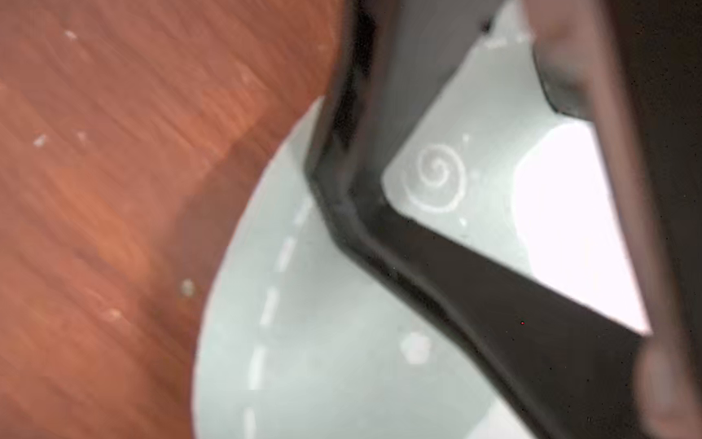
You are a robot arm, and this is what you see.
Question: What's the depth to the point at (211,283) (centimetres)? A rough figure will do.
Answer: 10 centimetres.

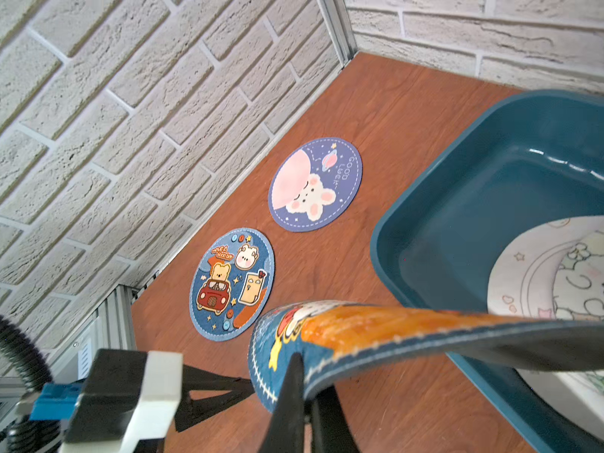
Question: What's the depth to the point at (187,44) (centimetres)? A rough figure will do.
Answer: 44 centimetres.

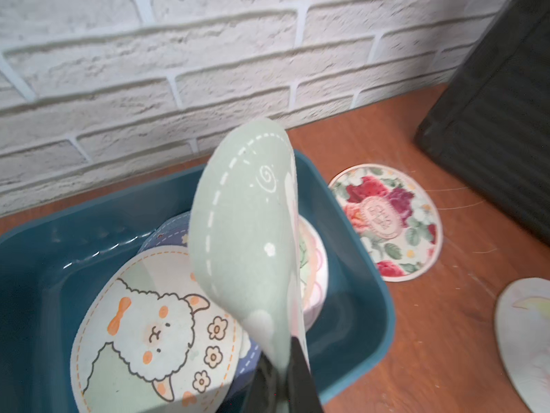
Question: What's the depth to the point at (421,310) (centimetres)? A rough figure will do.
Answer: 29 centimetres.

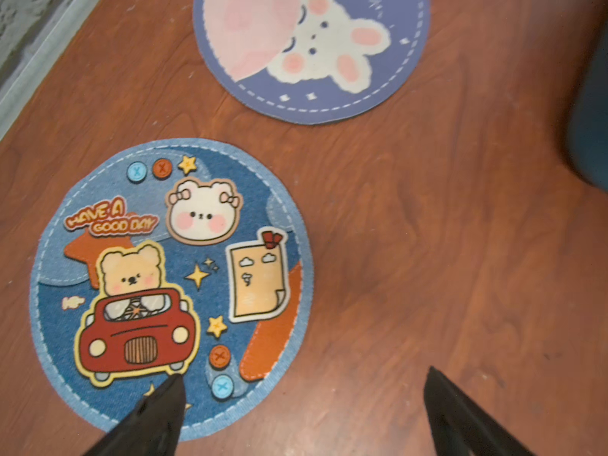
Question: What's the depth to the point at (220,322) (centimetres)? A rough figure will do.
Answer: 16 centimetres.

